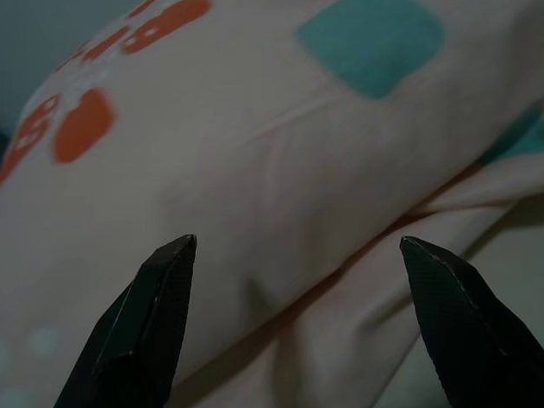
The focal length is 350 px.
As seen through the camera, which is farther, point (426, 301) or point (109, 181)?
point (109, 181)

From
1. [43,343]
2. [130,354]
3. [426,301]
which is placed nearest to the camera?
[130,354]

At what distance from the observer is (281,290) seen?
152 mm

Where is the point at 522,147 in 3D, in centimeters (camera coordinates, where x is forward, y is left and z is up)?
(16.7, -12.0, 2.7)

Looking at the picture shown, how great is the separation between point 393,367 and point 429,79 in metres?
0.12

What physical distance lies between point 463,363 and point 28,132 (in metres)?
0.26

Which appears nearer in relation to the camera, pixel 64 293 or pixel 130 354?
pixel 130 354

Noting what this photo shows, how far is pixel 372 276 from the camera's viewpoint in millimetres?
157

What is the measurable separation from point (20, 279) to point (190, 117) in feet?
0.30

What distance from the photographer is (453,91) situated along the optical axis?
0.14 m

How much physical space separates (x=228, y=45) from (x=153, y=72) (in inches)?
1.56

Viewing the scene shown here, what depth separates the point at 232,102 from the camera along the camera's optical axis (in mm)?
143

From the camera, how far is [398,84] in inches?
5.60

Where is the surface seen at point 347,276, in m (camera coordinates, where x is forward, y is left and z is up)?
(0.163, -0.035, -0.034)

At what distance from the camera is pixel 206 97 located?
14.8cm

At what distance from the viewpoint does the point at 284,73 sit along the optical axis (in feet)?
0.47

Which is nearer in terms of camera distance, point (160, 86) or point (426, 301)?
point (426, 301)

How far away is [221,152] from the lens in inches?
5.37

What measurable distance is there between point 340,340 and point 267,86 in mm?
113

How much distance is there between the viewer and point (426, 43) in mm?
141

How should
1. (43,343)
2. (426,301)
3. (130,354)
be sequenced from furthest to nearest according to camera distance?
(43,343) → (426,301) → (130,354)

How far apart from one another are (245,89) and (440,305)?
0.11 m

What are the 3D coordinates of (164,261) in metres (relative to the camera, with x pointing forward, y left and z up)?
(0.087, 0.027, -0.014)
